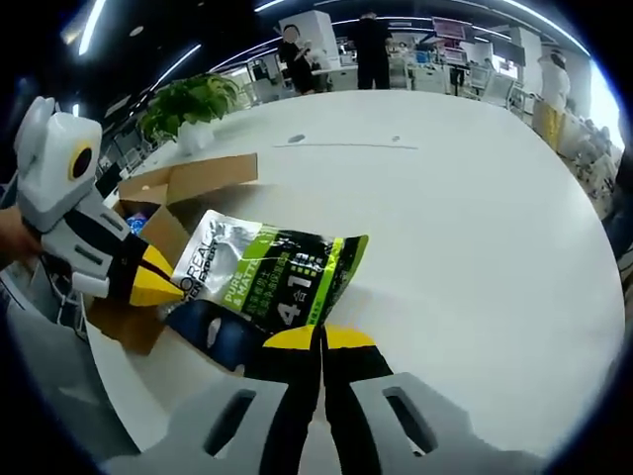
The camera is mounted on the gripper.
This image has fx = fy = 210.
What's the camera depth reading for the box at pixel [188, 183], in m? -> Depth: 0.189 m.
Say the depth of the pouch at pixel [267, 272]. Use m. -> The camera is 0.149 m from the pouch at pixel [267, 272].
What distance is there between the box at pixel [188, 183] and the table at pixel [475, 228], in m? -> roughly 0.310 m
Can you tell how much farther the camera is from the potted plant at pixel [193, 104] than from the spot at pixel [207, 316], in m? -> Just about 0.342 m.
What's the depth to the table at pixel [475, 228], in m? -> It's about 0.175 m away.
